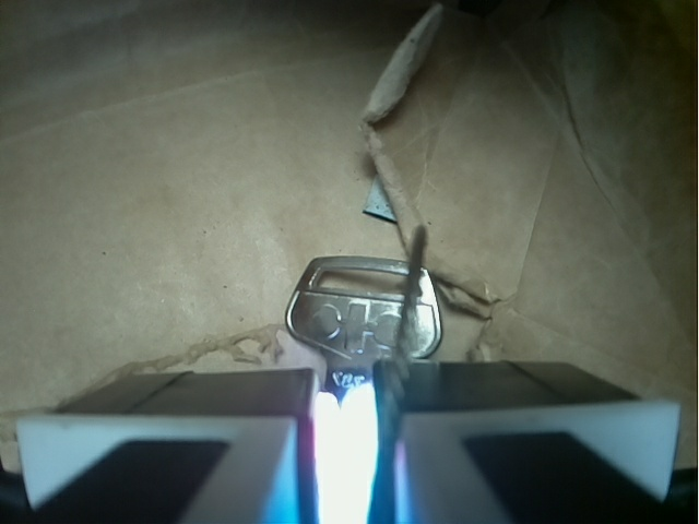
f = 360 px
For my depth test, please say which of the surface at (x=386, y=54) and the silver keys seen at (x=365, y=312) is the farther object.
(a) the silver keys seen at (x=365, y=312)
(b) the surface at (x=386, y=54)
b
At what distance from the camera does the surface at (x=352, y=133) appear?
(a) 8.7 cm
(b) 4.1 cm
a
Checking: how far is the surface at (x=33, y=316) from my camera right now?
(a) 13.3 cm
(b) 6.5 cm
b
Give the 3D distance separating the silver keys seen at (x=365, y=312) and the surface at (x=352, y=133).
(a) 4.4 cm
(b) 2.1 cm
a
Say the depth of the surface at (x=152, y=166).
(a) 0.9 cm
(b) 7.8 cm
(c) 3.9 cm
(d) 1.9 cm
b
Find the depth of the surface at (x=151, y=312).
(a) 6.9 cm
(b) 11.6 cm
a
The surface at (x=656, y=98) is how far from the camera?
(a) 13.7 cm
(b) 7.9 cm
b
